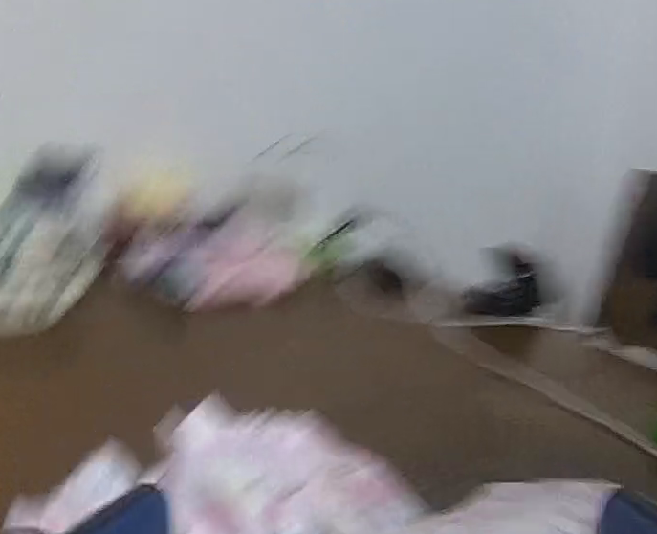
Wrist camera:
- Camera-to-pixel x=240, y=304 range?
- 57.3 cm
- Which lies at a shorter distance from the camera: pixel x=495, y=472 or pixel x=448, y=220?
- Pixel x=495, y=472
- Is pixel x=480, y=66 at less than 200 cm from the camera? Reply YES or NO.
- YES
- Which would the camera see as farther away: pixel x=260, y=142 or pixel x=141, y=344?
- Pixel x=260, y=142
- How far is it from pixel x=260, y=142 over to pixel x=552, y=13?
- 57.5 cm
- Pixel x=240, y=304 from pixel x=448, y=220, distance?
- 59.5 cm
